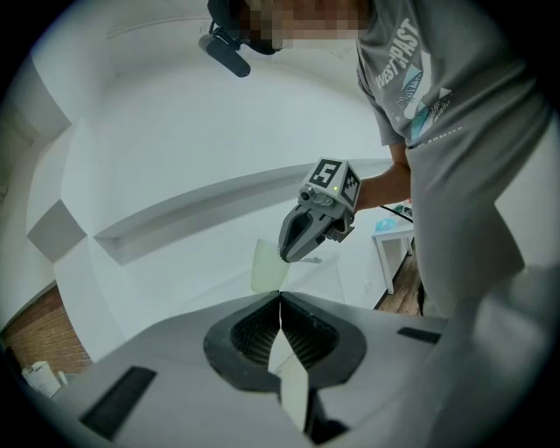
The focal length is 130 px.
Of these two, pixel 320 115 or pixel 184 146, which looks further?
pixel 320 115

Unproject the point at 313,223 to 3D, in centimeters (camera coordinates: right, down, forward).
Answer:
(5.5, 0.0, 22.1)

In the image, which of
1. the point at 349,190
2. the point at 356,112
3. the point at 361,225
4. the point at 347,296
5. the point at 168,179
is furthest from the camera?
the point at 356,112

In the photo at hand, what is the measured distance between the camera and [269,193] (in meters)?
0.771

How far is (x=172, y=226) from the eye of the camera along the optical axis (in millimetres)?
551

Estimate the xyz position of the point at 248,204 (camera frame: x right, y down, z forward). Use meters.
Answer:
(-0.180, -0.108, 0.716)

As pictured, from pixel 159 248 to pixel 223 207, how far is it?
0.390m

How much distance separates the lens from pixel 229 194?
682 millimetres

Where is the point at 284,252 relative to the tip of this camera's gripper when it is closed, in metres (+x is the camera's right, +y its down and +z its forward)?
(-0.002, -0.004, 0.113)

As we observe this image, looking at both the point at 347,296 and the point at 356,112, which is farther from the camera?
the point at 356,112

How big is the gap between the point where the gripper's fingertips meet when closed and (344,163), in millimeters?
189

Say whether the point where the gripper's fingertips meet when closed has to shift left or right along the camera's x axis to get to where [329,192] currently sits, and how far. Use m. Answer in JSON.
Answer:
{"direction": "right", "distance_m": 0.066}

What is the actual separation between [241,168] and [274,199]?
0.905 ft

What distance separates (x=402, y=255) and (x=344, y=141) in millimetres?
1536

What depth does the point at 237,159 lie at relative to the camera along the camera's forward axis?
1.865 ft

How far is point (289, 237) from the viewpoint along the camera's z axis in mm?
240

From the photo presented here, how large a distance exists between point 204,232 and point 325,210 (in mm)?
610

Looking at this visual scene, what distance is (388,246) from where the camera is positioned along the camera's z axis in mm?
1158

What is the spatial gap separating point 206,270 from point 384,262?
1.446 m

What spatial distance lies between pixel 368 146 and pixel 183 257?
1804 mm

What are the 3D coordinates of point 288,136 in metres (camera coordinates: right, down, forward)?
(0.042, -0.527, 0.707)

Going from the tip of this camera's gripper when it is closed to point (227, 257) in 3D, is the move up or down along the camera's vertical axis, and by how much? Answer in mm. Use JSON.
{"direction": "down", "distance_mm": 120}

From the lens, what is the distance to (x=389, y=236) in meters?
0.936

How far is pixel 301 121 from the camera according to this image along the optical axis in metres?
0.783

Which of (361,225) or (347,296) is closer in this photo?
(347,296)

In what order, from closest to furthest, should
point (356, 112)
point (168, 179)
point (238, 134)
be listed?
point (168, 179), point (238, 134), point (356, 112)

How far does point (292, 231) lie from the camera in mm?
248
